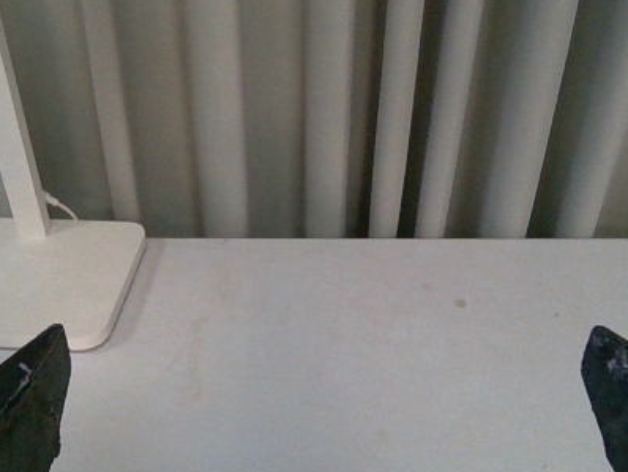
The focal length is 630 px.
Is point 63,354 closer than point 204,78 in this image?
Yes

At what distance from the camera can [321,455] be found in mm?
408

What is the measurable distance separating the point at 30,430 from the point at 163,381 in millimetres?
385

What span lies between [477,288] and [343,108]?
19.8 cm

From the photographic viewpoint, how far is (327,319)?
0.52 metres

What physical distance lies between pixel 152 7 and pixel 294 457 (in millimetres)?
393

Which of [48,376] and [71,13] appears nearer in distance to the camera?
[48,376]

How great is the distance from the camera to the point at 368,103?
59.3 centimetres

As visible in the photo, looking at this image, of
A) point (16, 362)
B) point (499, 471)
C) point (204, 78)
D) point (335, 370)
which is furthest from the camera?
point (204, 78)

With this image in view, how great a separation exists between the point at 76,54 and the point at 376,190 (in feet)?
1.03

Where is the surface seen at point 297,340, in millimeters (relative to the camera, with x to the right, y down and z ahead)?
(-14, 81, 495)

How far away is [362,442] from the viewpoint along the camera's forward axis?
417 mm

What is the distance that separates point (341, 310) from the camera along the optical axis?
1.728 feet

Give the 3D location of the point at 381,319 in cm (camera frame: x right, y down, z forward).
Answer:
(5.3, 6.7, 51.9)

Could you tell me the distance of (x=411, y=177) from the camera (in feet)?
2.08

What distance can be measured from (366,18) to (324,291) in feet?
0.79

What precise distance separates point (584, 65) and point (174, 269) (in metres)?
0.41

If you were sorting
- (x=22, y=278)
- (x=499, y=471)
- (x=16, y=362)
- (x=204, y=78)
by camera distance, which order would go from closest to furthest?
(x=16, y=362) → (x=499, y=471) → (x=22, y=278) → (x=204, y=78)

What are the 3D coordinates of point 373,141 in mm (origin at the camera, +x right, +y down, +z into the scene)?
(57, -93, 616)

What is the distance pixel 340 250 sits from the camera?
60.1 cm

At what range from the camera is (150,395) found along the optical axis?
44.2 cm

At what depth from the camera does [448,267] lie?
1.911ft
